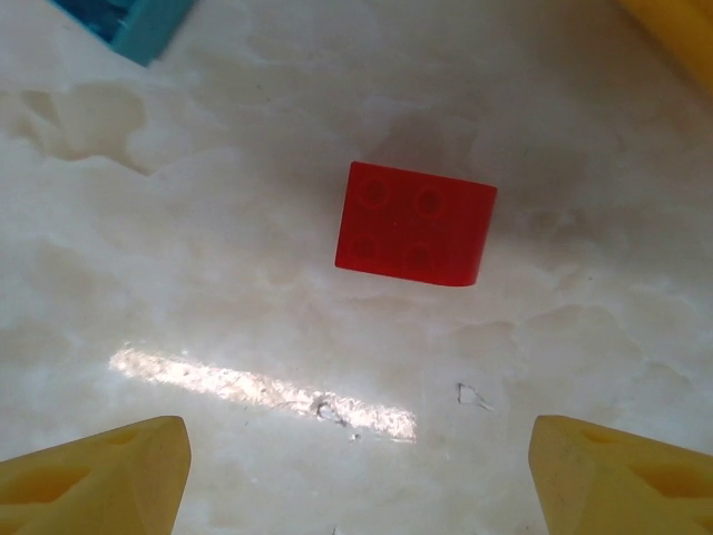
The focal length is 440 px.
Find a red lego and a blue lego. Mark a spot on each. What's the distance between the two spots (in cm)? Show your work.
Red lego: pixel (414, 223), depth ≈ 12.7 cm
Blue lego: pixel (134, 22), depth ≈ 11.7 cm
Difference in the image plane ≈ 9.4 cm
Depth difference = 12.7 - 11.7 = 1.0 cm
Total distance = √(difference in the image plane² + depth difference²) = √(9.4² + 1.0²) = 9.5 cm
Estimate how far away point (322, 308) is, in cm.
15.4
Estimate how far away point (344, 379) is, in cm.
15.9
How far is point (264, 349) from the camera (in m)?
0.157
